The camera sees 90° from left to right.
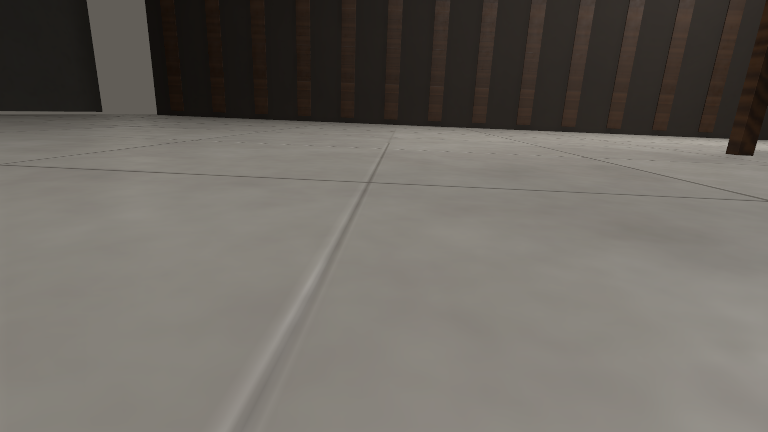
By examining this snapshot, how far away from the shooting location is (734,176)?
2.770 ft

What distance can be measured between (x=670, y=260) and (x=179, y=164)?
725 mm

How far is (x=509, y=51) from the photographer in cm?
351.2

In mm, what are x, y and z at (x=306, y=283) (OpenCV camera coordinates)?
(-48, 42, 238)

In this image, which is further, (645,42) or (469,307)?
(645,42)

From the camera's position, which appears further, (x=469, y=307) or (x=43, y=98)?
(x=43, y=98)

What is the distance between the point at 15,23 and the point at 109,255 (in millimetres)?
4435

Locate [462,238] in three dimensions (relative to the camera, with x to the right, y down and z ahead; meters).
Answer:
(0.069, 0.020, 0.339)

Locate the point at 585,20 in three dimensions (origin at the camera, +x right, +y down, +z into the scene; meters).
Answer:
(1.786, -1.733, 3.408)

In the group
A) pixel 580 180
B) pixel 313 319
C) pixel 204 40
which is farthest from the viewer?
pixel 204 40

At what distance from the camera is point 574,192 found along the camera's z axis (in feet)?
1.898

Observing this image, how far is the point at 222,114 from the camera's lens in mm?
3787

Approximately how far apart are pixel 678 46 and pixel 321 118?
3297 millimetres

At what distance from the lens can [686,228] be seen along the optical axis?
401 mm

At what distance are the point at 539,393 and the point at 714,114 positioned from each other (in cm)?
464.2

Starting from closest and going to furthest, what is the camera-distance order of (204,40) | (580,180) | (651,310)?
(651,310) → (580,180) → (204,40)

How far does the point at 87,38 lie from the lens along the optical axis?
3.942m

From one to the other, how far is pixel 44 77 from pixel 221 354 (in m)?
4.680

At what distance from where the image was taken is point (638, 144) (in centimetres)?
198.8

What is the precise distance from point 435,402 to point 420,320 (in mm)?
59

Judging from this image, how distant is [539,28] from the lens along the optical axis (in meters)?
3.443

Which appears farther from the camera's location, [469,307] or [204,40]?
[204,40]

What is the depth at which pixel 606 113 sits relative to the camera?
11.834 ft
